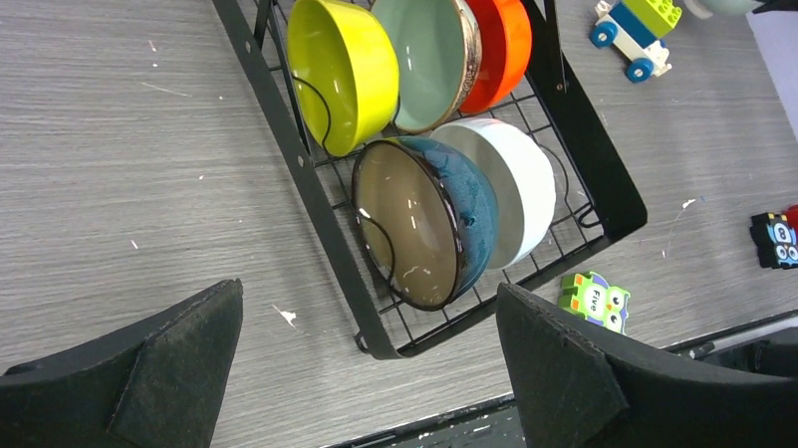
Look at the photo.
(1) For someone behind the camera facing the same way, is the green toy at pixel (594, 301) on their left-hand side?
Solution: no
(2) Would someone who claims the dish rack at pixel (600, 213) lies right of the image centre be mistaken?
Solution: no
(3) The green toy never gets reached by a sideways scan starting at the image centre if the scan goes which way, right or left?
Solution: left
